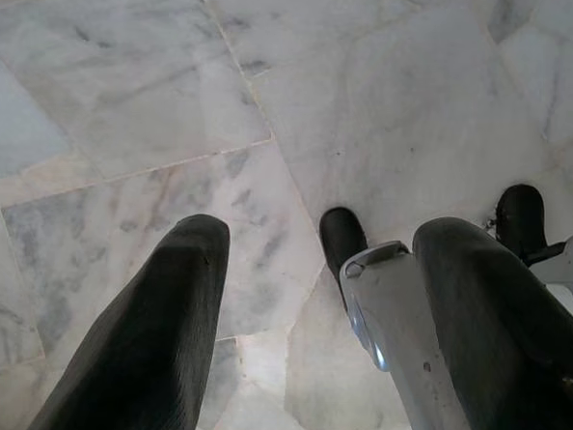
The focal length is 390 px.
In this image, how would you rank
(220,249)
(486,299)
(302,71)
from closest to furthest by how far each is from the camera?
(486,299), (220,249), (302,71)

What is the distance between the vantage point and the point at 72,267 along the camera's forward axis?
0.680m

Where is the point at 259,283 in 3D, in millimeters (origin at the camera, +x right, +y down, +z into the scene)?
(-44, 115, 662)

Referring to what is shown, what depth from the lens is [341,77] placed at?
0.621 metres

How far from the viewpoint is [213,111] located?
2.100ft

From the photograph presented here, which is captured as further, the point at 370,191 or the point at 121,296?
the point at 370,191

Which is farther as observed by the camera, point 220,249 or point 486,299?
point 220,249

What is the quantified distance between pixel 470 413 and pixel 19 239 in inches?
30.70

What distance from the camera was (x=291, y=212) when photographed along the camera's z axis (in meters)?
0.648

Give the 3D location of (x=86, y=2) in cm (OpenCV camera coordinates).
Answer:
(-32.4, -34.5, 63.7)

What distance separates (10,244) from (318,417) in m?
0.608

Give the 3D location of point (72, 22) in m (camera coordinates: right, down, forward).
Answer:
(-0.348, -0.314, 0.642)

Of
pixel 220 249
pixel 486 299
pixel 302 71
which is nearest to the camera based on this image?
pixel 486 299

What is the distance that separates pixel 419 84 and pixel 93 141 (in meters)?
0.541

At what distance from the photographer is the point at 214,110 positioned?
64.0 cm

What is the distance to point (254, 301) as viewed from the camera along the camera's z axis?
666 mm

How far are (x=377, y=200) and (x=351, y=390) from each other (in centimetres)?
32.6

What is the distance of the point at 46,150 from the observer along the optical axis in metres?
0.664

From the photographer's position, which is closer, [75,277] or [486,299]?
[486,299]

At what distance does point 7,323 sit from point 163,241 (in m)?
0.790

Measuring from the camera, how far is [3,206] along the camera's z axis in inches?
26.72

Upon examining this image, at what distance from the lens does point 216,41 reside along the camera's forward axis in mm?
628
